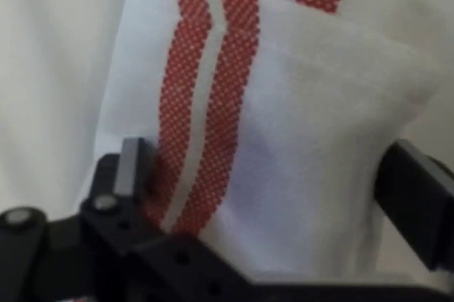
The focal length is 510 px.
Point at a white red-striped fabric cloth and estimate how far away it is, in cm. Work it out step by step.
Location: (273, 76)
Opposite edges: (121, 19), (406, 123)
Apparent size = √((406 − 121)² + (123 − 19)²) = 303 px
Actual size ≈ 8.6 cm
Distance = focal length × actual size ÷ apparent size = 510 × 8.6 ÷ 303 = 14.5 cm
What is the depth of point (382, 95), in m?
0.132
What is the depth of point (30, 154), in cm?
19.1
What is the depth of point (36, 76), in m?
0.186
